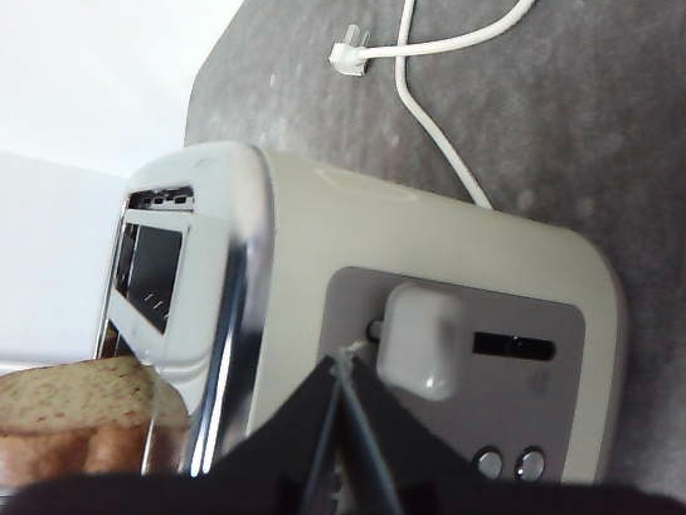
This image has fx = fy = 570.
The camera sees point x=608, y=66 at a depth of 280 mm.
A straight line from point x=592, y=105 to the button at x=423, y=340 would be 190 mm long.
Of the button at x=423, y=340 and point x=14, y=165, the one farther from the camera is point x=14, y=165.
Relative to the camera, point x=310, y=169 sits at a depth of 181 mm.
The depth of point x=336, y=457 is 118 mm.
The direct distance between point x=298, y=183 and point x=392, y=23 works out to 355 mm.
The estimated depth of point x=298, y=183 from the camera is 172 mm.
